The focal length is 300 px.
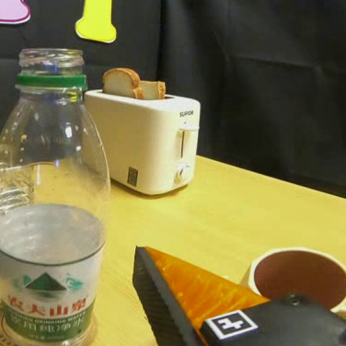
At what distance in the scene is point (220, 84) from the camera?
3.266ft

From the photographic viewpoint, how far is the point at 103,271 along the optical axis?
0.281 metres

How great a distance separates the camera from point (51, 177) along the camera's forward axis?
11.9 centimetres

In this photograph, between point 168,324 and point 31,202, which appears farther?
point 31,202

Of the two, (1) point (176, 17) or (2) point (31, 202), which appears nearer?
(2) point (31, 202)

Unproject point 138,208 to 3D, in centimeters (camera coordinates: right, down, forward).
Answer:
(-4.9, 6.0, 44.4)

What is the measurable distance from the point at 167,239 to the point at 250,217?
16.1 centimetres

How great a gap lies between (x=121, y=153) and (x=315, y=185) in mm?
766

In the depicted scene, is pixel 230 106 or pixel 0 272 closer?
pixel 0 272

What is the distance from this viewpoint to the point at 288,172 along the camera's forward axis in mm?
991

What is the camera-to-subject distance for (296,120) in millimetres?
936

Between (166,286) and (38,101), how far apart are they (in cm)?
10.5

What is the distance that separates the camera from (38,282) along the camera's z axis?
129 mm

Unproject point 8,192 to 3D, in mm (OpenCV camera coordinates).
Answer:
(-70, 11, 117)

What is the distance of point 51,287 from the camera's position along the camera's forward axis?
132 millimetres

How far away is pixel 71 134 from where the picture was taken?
0.123 m

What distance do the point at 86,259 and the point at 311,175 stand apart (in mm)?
979

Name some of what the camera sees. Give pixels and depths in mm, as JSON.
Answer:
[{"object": "cup", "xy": [301, 276], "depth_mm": 190}, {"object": "bottle", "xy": [48, 211], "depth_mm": 121}]
